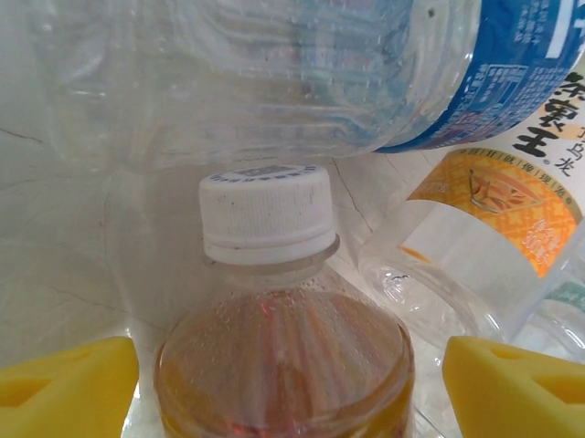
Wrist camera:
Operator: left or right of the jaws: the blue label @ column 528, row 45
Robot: right
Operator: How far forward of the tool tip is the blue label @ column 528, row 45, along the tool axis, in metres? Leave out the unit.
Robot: 0.014
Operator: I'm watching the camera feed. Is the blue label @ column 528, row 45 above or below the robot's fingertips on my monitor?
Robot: above
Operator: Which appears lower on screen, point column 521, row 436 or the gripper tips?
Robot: point column 521, row 436
